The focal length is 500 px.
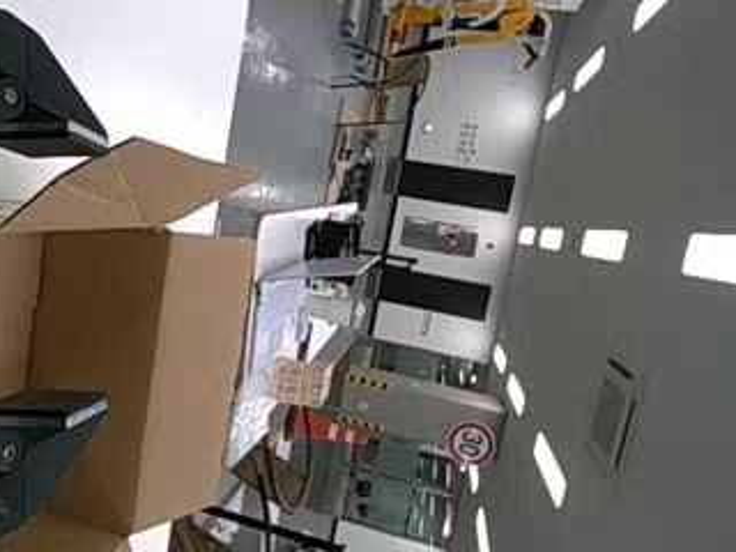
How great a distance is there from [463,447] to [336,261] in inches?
163.02

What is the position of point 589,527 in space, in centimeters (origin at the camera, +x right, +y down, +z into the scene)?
(176.2, 202.0, 413.5)

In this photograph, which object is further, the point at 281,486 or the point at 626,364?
the point at 626,364

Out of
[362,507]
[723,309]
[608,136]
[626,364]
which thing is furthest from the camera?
[362,507]

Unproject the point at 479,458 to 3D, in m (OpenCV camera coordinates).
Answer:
(1.072, 1.786, 4.959)

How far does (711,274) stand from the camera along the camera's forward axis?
3.110 meters

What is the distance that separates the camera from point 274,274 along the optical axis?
3.870 ft

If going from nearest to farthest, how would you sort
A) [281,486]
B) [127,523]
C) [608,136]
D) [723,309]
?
[127,523] → [281,486] → [723,309] → [608,136]

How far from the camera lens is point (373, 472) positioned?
437.90 inches

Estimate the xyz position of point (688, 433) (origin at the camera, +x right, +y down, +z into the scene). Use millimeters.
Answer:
(1869, 926, 3081)

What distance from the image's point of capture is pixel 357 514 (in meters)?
11.045

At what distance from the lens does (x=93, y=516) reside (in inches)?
13.62

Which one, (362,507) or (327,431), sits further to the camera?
(362,507)

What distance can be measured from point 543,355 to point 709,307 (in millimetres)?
3644

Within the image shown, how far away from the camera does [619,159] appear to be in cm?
535.8

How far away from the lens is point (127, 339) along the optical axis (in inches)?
13.20

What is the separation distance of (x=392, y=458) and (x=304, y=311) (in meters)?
10.299

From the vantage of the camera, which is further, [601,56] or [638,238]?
[601,56]

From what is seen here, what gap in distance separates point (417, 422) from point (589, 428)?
4.034 metres

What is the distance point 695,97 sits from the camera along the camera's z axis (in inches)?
154.98

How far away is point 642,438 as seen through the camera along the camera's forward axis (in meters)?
3.605

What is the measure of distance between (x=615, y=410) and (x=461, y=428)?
1.391m

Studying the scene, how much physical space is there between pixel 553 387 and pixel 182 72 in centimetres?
607.9
